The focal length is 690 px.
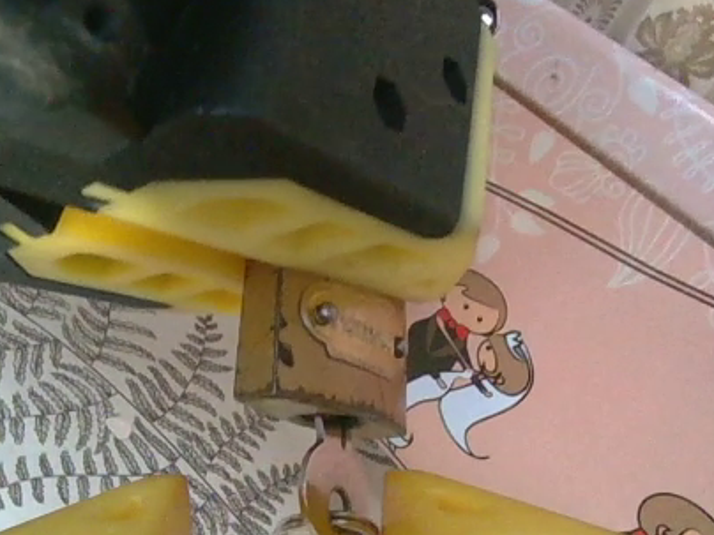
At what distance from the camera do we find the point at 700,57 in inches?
21.57

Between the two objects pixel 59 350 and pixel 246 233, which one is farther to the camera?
pixel 59 350

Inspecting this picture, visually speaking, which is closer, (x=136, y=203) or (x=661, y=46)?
(x=136, y=203)

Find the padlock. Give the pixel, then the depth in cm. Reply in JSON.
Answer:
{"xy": [319, 354], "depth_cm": 8.8}

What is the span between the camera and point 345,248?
7.9cm

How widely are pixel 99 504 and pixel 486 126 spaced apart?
65mm

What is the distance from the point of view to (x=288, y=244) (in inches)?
3.04

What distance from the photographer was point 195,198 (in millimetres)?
63

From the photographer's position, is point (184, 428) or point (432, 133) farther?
point (184, 428)

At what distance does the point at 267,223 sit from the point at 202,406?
0.134 metres

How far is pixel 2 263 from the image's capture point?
0.080 meters

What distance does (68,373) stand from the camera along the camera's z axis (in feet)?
0.599

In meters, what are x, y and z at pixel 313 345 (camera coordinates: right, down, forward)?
(-0.006, 0.010, 0.088)

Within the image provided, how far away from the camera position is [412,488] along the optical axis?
85 millimetres

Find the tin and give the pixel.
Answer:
(663,354)

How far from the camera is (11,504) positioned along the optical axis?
0.153 m

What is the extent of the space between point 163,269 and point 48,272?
0.015 metres

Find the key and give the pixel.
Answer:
(326, 493)

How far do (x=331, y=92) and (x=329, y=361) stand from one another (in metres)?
0.040

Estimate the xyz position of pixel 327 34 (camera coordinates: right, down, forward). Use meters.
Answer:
(-0.003, -0.021, 0.061)
